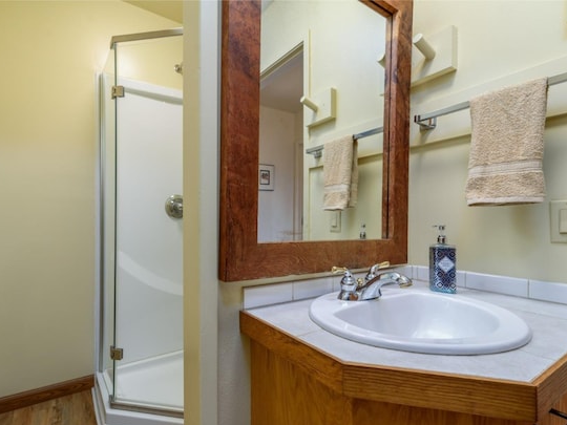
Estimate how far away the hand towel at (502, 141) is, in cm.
84.0
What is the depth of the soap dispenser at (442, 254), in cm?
94.5
